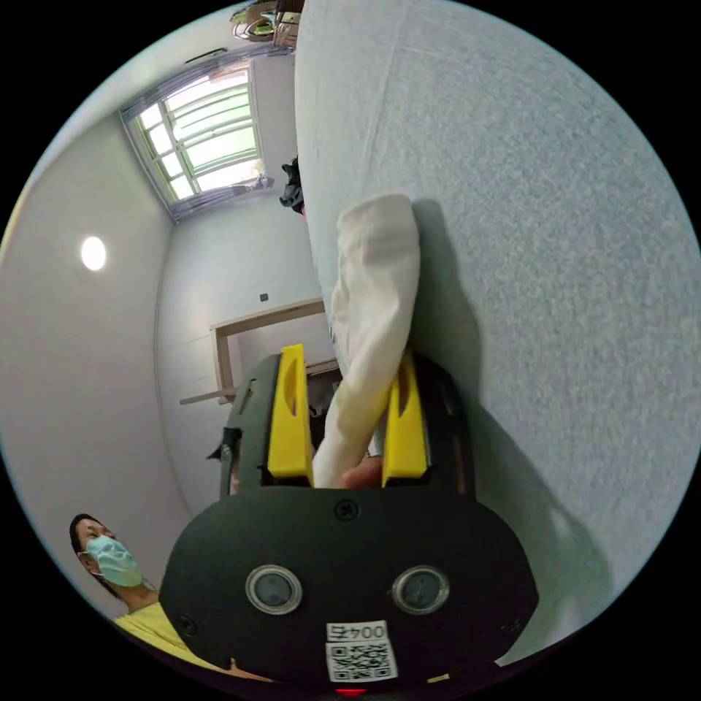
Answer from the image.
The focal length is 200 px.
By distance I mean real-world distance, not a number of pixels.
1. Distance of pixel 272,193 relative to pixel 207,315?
Approx. 9.9 ft
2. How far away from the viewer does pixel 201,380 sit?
Approx. 8.5 ft
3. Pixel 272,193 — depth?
Approx. 11.3 ft
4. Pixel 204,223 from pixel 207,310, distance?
Approx. 7.0 ft
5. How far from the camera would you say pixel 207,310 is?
Approx. 9.2 ft
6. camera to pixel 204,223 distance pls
Approx. 10.1 ft
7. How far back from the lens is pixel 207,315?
Approx. 9.1 ft
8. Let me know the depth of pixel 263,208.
Approx. 11.0 ft
